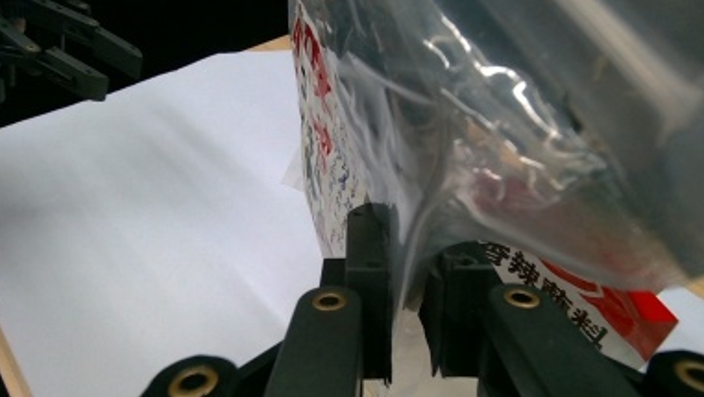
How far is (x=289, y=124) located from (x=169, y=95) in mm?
188

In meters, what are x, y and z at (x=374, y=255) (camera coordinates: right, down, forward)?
(0.005, 0.012, 0.081)

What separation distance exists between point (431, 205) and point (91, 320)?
0.387m

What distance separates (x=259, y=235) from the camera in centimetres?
43.1

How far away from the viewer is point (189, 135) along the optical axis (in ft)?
1.756

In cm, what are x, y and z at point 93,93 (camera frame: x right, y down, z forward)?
(-19.1, -7.8, 30.3)

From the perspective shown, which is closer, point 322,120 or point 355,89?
point 355,89

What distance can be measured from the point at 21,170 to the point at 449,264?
57.0 cm

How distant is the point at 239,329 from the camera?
359mm

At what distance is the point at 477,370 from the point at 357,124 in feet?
0.204

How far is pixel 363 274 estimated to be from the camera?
7.6 cm

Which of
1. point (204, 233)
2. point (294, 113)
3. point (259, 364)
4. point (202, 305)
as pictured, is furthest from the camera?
point (294, 113)

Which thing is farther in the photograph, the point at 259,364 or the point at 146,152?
the point at 146,152

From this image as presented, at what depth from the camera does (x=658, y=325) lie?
209 millimetres

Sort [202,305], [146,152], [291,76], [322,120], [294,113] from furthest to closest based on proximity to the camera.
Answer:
[291,76]
[294,113]
[146,152]
[202,305]
[322,120]

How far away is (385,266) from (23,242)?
0.477 m

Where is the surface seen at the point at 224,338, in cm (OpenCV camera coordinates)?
(-11.2, 12.3, 35.3)

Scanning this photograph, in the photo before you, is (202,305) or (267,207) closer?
(202,305)

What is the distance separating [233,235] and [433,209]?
0.377 metres

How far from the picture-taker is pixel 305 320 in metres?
0.064

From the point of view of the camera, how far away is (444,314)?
0.251 feet

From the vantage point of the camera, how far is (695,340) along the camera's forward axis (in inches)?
14.55

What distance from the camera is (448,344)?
0.077 m
